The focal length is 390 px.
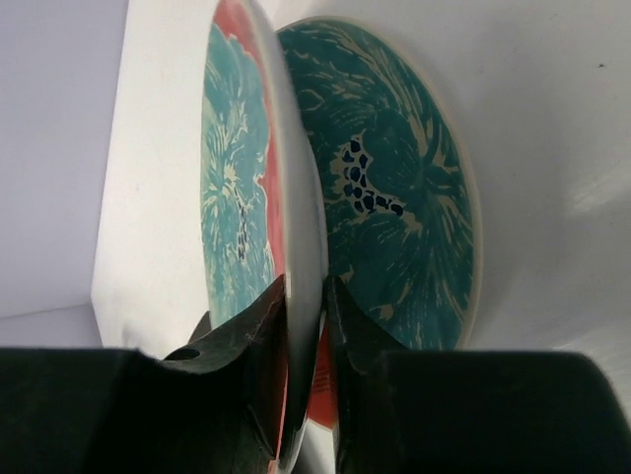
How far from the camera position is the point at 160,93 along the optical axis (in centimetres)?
42.4

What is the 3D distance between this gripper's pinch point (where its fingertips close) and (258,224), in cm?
7.4

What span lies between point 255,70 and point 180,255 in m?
0.290

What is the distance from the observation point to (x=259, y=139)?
0.655ft

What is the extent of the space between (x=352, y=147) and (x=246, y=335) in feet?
0.417

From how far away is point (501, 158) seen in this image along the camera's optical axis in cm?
14.3

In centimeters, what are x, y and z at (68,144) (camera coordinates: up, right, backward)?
(13.9, -39.8, -59.6)

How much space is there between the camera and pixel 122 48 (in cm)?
51.6

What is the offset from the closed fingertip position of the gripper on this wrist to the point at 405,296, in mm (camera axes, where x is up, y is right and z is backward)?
(-9, 43, -26)

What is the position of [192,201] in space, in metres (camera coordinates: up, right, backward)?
(0.032, -0.130, -0.382)

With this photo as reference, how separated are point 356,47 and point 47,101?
54.5 cm

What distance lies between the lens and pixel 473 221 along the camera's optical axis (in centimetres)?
13.2

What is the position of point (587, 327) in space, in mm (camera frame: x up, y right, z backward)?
(-31, 87, -127)

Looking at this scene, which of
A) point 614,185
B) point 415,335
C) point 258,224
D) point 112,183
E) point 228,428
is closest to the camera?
point 228,428

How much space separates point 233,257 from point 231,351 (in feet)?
0.576

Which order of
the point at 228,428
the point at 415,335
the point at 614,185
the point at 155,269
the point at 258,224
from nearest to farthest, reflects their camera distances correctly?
the point at 228,428, the point at 614,185, the point at 415,335, the point at 258,224, the point at 155,269

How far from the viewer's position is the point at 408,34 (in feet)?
0.553

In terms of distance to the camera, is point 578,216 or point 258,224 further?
point 258,224

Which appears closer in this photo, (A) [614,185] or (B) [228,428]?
(B) [228,428]

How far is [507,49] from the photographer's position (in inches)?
5.40

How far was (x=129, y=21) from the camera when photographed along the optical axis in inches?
19.01

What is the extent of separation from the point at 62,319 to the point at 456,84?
1107 millimetres

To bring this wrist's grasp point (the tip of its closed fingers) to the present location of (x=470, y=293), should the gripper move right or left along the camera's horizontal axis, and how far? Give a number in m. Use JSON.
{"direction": "right", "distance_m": 0.057}

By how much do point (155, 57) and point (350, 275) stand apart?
0.367 metres

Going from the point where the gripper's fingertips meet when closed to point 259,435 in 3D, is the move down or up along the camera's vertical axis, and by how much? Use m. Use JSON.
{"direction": "down", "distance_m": 0.021}

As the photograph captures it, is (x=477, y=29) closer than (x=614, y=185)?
No

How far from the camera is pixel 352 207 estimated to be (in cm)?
19.6
